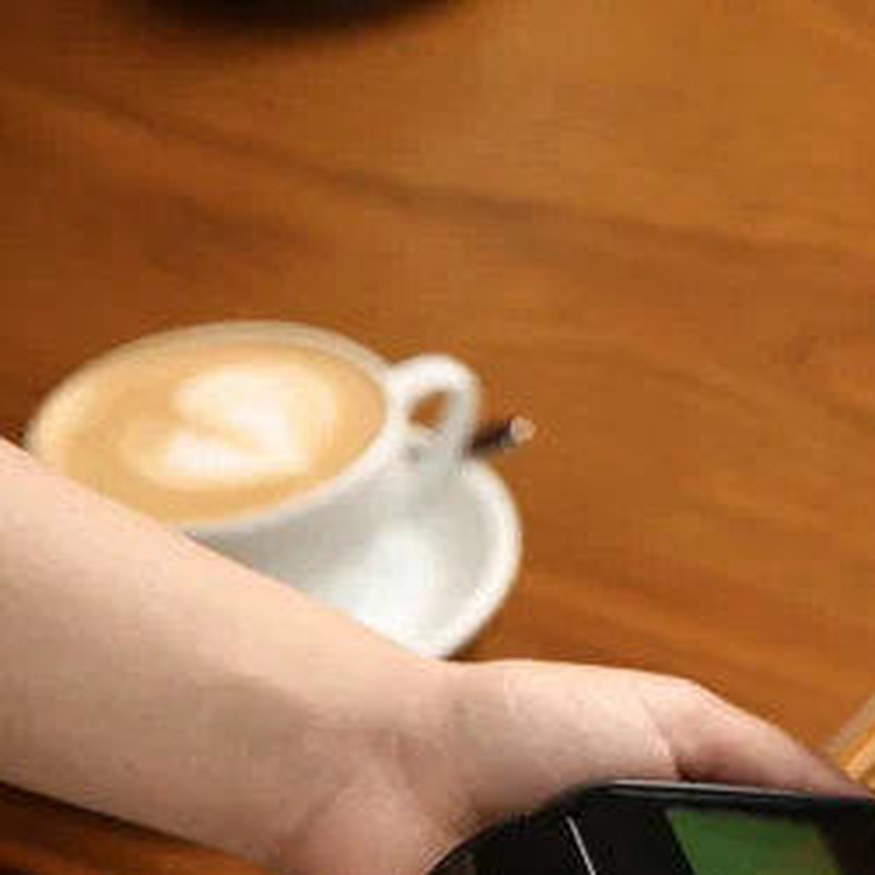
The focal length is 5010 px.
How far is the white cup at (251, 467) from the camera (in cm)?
117.2
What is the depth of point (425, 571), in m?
1.18
